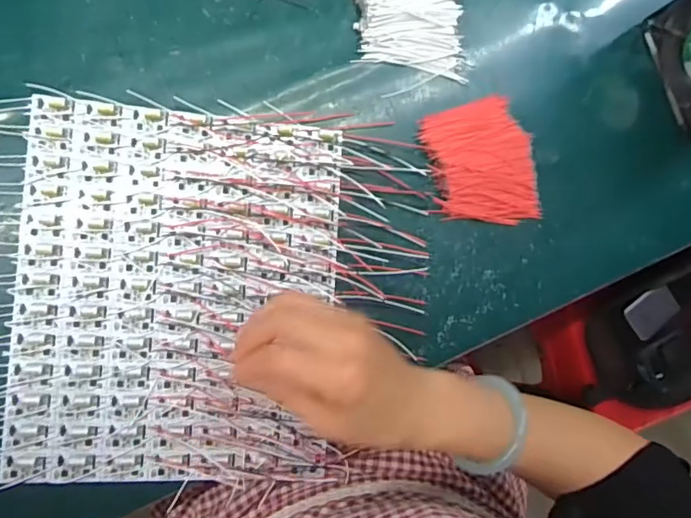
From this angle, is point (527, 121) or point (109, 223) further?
point (527, 121)

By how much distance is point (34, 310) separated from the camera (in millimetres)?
387

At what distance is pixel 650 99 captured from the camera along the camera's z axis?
52.5 centimetres

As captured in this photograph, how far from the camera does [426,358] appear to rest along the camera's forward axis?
452 mm

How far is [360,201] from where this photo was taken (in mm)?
444

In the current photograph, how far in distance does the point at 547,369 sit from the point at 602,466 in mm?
484

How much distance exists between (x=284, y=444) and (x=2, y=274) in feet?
0.829

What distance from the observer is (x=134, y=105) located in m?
0.408

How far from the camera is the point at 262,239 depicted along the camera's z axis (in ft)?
1.394

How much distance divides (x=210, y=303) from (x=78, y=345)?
10.4 centimetres

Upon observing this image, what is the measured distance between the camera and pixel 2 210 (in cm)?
38.4

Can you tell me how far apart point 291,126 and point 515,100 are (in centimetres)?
20.8

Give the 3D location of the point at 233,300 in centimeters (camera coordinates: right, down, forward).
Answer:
(-9.1, 3.4, 41.9)

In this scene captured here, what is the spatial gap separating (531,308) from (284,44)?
0.320 meters

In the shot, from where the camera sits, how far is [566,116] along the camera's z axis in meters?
0.498

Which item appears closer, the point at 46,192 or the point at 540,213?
the point at 46,192

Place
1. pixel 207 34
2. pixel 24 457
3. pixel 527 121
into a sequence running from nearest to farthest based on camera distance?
pixel 24 457
pixel 207 34
pixel 527 121

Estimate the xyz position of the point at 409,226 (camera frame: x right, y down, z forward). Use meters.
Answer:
(0.056, -0.029, 0.460)

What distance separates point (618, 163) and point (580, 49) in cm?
11.5

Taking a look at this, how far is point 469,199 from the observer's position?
46.3cm

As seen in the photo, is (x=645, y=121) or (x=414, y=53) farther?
(x=645, y=121)

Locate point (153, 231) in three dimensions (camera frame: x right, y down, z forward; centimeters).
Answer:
(-15.2, -2.2, 40.7)

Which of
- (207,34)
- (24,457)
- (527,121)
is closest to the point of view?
(24,457)
